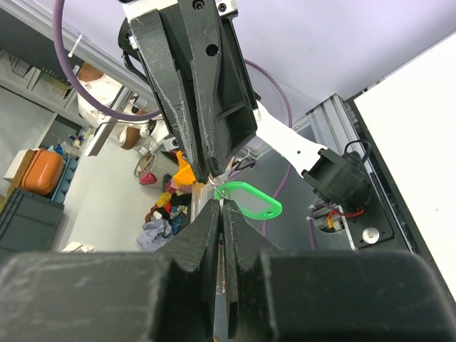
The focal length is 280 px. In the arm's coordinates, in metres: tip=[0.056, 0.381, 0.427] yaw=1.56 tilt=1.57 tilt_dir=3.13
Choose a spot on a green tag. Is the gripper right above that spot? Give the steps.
Green tag: at (257, 206)
Spot straight below the gripper: (454, 326)
Error right in the image: about 0.004 m
Error up in the image: about 0.009 m
Image right, in the arm's axes = (cos(yaw), sin(yaw)) = (cos(1.56), sin(1.56)) = (0.011, 1.000)
Image up, in the arm's axes = (-sin(yaw), cos(yaw)) = (-1.000, 0.011)
Move = error right * image right + error up * image up = 0.004 * (0.011, 1.000) + 0.009 * (-1.000, 0.011) = (-0.009, 0.004) m
New position = tip + move = (0.056, 0.381) + (-0.009, 0.004) = (0.047, 0.385) m
Length of the move = sqrt((-0.009)^2 + 0.004^2) = 0.010 m
Lined up (within 0.02 m)? 0.010 < 0.02, so yes
